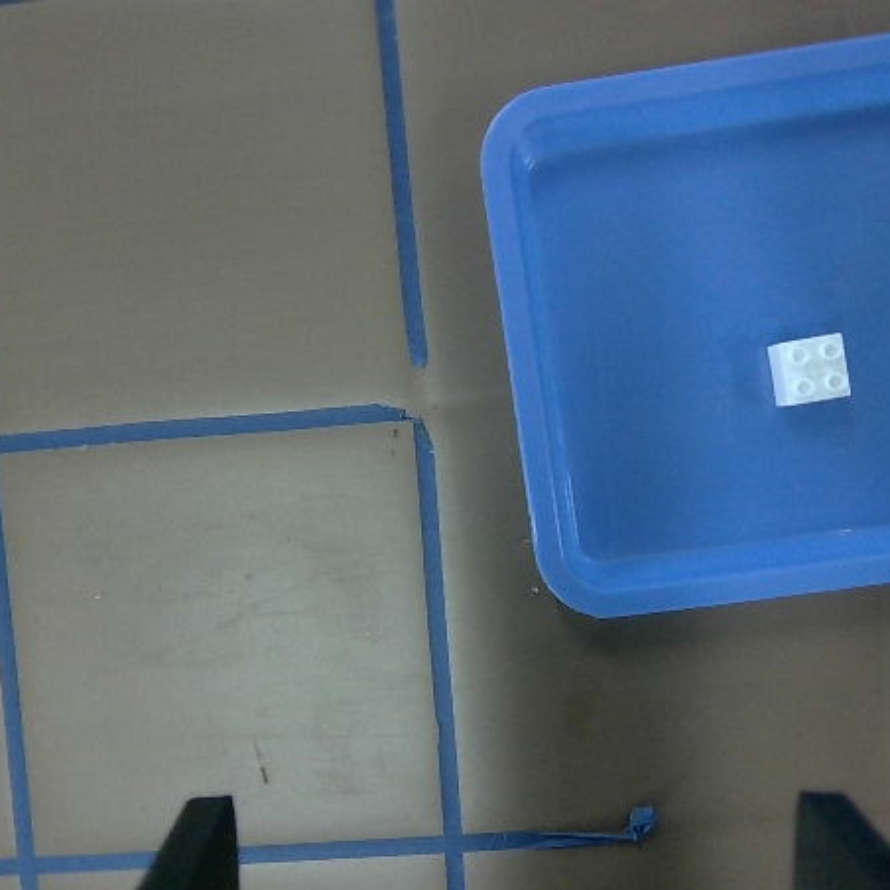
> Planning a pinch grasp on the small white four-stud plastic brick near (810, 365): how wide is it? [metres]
Something like 0.036 metres.
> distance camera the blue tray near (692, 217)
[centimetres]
Approximately 47.8 centimetres.
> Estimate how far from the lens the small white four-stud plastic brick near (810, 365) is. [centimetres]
About 46.1 centimetres.
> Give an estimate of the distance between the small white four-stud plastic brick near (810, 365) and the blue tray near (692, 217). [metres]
I'd say 0.098 metres.
